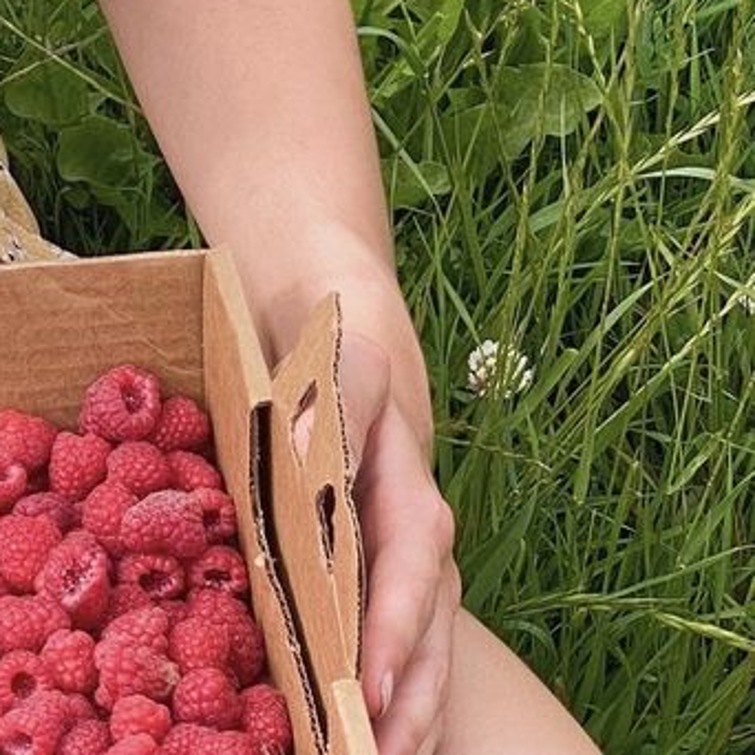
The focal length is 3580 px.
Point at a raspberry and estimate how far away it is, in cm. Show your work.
Location: (78, 577)
Edge pixels: (71, 533), (84, 625)
Apparent size = sqrt((84 - 71)**2 + (625 - 533)**2) = 93 px
Actual size ~ 2.4 cm
Depth = focal length * actual size / apparent size = 3580 * 2.4 / 93 = 92.4 cm
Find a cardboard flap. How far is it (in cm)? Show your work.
Location: (321, 511)
Edge pixels: (316, 307), (334, 745)
Apparent size = sqrt((334 - 316)**2 + (745 - 307)**2) = 438 px
Actual size ~ 10.5 cm
Depth = focal length * actual size / apparent size = 3580 * 10.5 / 438 = 85.8 cm
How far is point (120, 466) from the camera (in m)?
0.947
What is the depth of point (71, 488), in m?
0.961
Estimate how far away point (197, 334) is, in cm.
98.2
